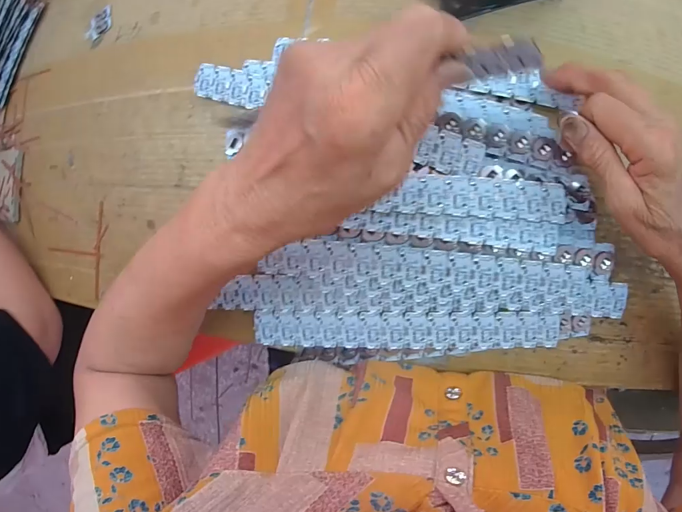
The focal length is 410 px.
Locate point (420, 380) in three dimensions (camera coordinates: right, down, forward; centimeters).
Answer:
(6.1, 9.8, 30.7)

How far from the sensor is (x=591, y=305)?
0.276m

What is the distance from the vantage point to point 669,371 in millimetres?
282

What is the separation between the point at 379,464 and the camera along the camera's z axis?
21.8 cm

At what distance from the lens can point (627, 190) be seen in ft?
0.620

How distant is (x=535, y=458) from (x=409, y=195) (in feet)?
0.646

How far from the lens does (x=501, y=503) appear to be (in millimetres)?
183

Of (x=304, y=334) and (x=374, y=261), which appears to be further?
(x=304, y=334)

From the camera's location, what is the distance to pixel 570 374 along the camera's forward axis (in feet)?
0.992

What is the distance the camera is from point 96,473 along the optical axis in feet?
0.648

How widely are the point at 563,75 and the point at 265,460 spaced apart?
306 mm

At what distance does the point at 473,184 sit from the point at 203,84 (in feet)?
0.792

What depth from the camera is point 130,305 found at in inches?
9.46

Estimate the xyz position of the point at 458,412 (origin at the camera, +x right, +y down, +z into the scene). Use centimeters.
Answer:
(8.4, 11.3, 27.4)

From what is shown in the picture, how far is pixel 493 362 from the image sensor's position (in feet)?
1.037

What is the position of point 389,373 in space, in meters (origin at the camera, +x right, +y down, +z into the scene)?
(0.037, 0.091, 0.308)

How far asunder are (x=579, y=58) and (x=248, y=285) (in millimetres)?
337

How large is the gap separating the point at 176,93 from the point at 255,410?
0.286 m

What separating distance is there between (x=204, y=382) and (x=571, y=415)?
123.2 cm
